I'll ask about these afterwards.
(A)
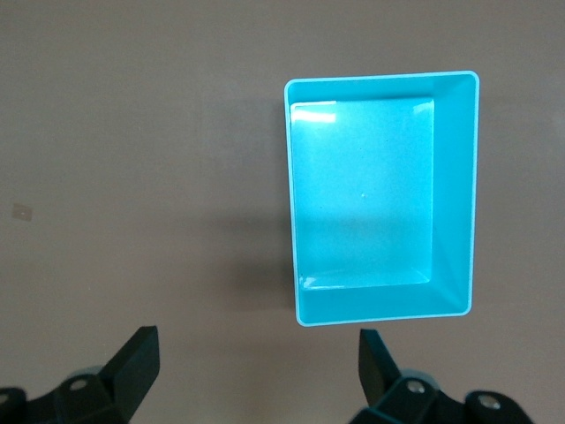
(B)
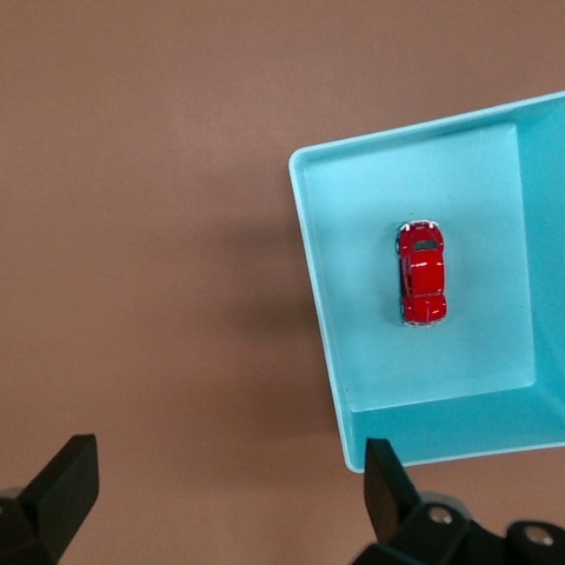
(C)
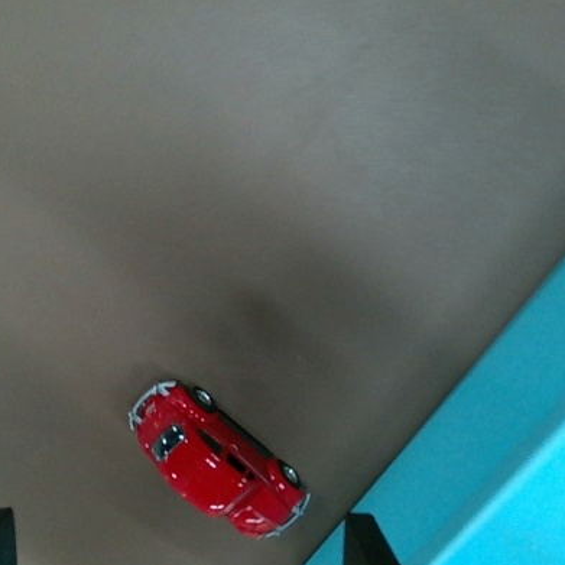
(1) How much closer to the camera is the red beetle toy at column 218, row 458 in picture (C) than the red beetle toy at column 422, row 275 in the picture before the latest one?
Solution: 16.6 centimetres.
